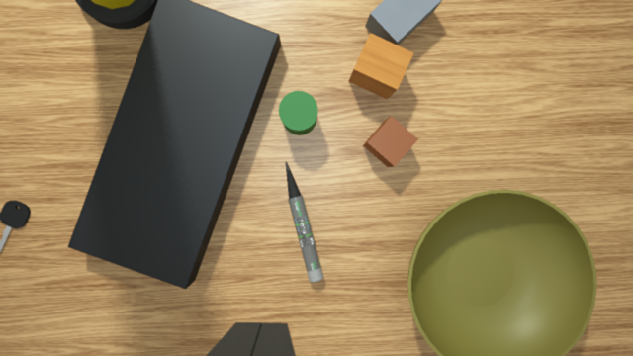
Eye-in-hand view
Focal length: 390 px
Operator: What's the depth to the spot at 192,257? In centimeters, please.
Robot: 36.7
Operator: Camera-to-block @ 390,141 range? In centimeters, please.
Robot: 36.8
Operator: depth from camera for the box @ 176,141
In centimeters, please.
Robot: 36.6
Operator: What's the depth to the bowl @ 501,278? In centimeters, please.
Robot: 40.2
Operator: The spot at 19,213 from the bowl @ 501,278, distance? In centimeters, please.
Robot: 49.6
